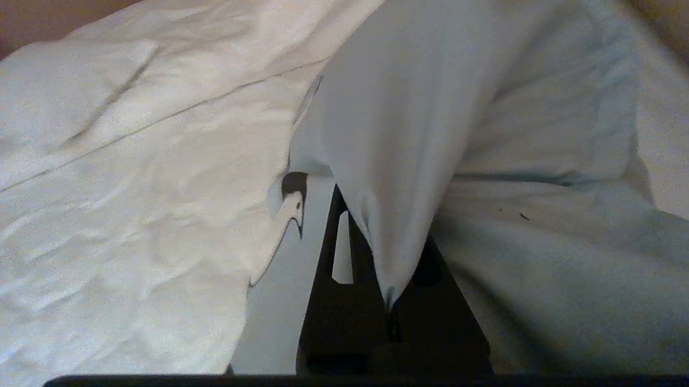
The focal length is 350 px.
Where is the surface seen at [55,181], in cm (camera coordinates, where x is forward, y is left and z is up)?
(108.4, 91.4, 4.5)

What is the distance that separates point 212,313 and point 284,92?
55.6 centimetres

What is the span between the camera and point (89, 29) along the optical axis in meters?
1.204

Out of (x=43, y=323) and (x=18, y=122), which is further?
(x=18, y=122)

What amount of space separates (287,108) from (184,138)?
1.068ft

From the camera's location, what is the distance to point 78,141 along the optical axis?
3.195 feet

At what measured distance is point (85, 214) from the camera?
0.936 m

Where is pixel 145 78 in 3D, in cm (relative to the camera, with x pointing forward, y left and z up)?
(104.3, 60.8, 35.4)

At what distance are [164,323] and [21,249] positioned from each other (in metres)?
0.655

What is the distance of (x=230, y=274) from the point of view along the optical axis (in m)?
0.637

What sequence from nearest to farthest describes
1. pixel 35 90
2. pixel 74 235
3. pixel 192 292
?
pixel 192 292, pixel 74 235, pixel 35 90

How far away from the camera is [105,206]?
0.924 meters

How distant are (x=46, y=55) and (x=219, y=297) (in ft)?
3.577

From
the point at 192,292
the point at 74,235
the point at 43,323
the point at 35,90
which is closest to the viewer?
the point at 192,292

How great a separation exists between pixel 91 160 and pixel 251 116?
0.558 metres

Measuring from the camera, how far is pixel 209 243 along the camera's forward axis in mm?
704

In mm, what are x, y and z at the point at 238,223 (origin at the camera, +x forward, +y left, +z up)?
(705, 220, -55)

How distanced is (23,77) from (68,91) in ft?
0.748

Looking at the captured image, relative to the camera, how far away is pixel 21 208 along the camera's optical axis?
108.0 cm

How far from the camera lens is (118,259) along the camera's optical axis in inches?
30.77

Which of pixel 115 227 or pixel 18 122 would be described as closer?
pixel 115 227

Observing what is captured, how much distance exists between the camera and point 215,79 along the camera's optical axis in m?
0.909

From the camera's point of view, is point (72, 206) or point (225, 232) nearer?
point (225, 232)
